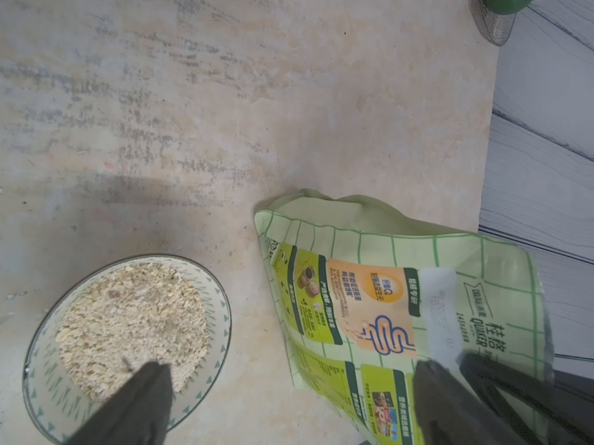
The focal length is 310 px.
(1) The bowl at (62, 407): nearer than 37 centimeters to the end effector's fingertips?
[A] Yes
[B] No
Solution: A
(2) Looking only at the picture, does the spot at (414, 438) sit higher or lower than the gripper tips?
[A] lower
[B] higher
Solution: A
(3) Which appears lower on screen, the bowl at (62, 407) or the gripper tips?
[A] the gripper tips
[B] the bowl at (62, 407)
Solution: B
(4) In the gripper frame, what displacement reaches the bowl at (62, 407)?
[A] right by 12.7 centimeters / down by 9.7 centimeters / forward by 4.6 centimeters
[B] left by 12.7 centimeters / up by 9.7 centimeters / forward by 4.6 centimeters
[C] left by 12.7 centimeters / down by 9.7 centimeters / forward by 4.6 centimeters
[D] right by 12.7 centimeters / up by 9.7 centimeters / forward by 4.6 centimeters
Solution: C
